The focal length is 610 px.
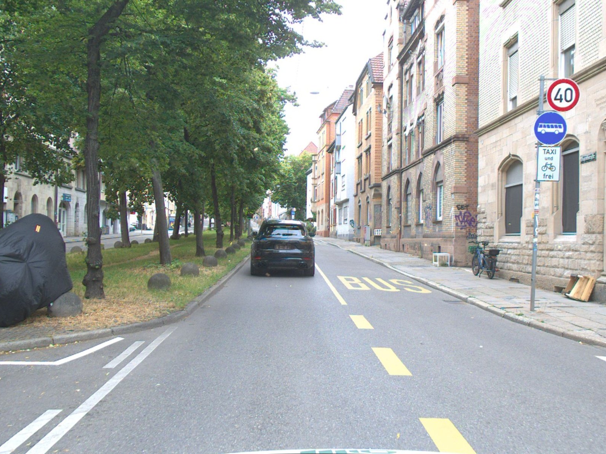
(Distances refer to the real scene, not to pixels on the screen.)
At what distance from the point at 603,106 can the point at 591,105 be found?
1.71 feet

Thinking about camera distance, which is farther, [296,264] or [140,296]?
[296,264]

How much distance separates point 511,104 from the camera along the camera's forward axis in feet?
61.7

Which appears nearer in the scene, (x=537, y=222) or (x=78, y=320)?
(x=78, y=320)

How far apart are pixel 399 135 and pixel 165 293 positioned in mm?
26283

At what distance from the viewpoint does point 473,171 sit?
954 inches

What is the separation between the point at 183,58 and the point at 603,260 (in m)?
9.54

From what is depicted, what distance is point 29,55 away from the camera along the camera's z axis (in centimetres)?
1083

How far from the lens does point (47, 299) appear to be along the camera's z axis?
8.63m

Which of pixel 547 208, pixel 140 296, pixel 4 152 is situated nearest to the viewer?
pixel 140 296

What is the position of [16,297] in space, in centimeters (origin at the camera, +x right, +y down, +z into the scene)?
(-379, 89, 818)

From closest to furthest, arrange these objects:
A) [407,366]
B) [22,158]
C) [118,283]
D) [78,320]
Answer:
[407,366]
[78,320]
[118,283]
[22,158]

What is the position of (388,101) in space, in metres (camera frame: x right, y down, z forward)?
(5.51, -7.71, 39.38)

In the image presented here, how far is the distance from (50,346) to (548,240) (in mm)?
12282

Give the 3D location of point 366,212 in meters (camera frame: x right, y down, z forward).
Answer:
(4.99, -1.07, 48.11)

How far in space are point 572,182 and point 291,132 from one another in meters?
33.1

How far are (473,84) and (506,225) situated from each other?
24.5 ft

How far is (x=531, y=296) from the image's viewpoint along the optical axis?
13419 mm

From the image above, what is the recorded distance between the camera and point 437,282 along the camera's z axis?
675 inches

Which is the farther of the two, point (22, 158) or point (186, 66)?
point (22, 158)

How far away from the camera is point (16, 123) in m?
15.7

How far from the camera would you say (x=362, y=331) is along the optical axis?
353 inches

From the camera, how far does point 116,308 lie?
9.72 metres
